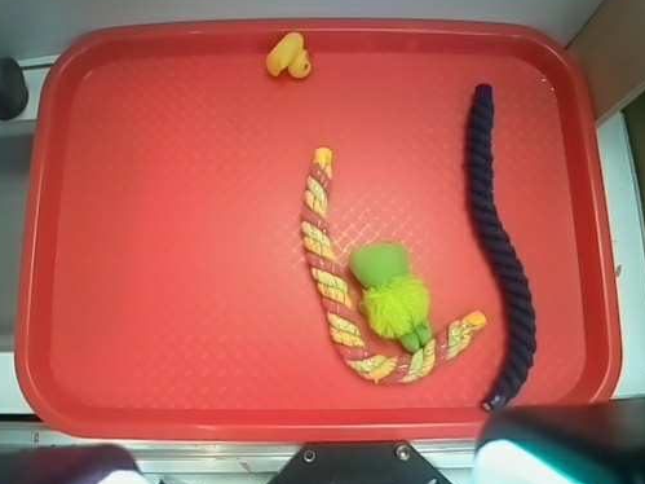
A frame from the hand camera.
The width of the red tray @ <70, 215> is 41.0 centimetres.
